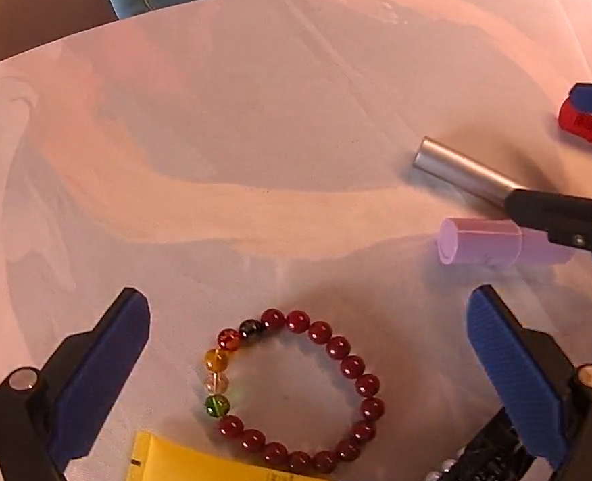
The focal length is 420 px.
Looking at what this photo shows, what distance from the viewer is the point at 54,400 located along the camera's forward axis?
0.070 metres

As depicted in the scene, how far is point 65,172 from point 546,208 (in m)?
0.224

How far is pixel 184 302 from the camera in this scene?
0.569 feet

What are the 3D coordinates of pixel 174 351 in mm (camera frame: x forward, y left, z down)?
(165, 50, 48)

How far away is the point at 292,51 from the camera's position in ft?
0.780

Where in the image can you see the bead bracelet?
(294, 390)

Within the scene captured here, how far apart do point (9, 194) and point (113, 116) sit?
0.242ft

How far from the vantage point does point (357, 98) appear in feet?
0.744

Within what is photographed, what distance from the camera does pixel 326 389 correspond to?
0.540 ft

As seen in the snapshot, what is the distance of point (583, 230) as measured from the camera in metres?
0.123

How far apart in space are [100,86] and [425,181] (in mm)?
194

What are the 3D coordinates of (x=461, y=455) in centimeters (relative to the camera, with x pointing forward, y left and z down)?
(13.1, -6.0, 8.3)

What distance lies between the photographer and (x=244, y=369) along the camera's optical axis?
0.165 metres

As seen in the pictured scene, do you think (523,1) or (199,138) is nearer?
(199,138)

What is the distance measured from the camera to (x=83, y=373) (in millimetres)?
81

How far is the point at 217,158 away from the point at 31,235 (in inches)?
4.10

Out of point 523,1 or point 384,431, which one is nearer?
point 384,431

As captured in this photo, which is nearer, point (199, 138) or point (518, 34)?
point (199, 138)
